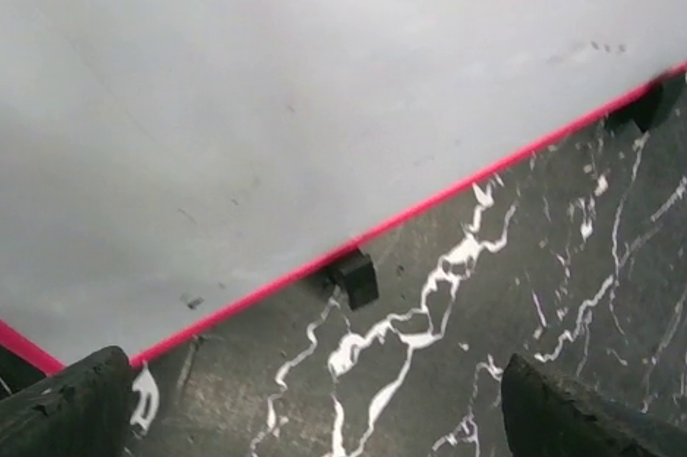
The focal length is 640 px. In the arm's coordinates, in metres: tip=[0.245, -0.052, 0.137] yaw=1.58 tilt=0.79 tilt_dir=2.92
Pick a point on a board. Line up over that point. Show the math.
Board: at (95, 122)
Spot straight below the gripper: (258, 308)
Error right in the picture ≈ -0.048 m
Error up in the picture ≈ 0.054 m
Picture right, in the arm's axes = (cos(yaw), sin(yaw)) = (cos(1.58), sin(1.58)) = (-0.009, 1.000)
Picture up, in the arm's axes = (-sin(yaw), cos(yaw)) = (-1.000, -0.009)
Move = error right × picture right + error up × picture up = -0.048 × (-0.009, 1.000) + 0.054 × (-1.000, -0.009) = (-0.054, -0.048) m
Goal = tip + move = (0.245, -0.052) + (-0.054, -0.048) = (0.191, -0.100) m
Distance to move = √((-0.054)² + (-0.048)²) = 0.072 m
Lined up already (within 0.02 m)? 0.072 ≥ 0.02, so no
